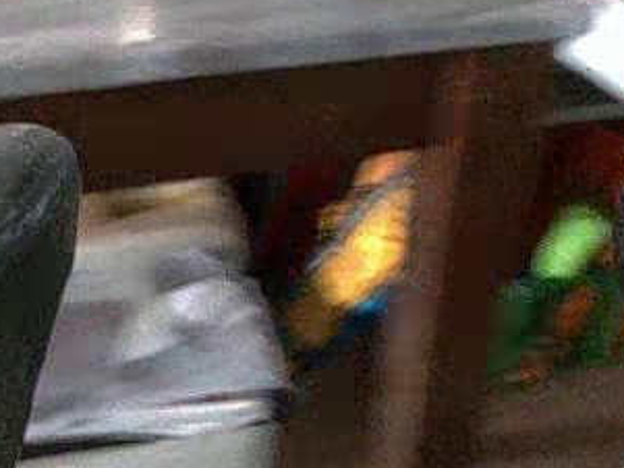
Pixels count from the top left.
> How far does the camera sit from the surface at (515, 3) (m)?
0.471
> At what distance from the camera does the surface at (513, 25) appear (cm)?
46.1
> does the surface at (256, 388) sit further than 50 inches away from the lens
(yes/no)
no
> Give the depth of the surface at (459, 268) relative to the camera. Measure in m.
0.565
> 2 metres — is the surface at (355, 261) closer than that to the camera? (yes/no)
yes
